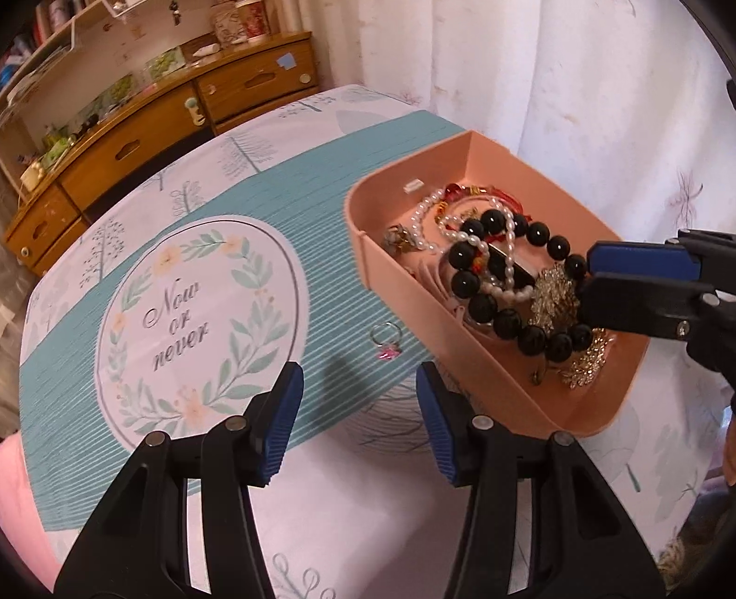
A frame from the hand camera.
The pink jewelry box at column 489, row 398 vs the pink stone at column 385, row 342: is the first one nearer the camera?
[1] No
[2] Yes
2
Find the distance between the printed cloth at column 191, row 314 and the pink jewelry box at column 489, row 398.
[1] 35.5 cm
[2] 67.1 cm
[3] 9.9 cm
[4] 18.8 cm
4
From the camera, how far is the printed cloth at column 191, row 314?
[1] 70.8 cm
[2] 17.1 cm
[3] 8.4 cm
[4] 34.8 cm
2
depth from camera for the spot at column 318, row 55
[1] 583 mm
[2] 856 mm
1
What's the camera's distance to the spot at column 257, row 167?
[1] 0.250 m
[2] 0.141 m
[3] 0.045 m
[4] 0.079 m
1
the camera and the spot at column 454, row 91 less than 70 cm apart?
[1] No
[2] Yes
2
